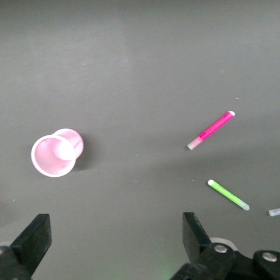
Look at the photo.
The pink cup at (55, 154) sits 431 mm from the gripper's fingertips.
The pink marker at (211, 129) is positioned to the gripper's right.
In the gripper's forward direction, the gap from the tips to the pink marker at (211, 129) measures 391 mm.
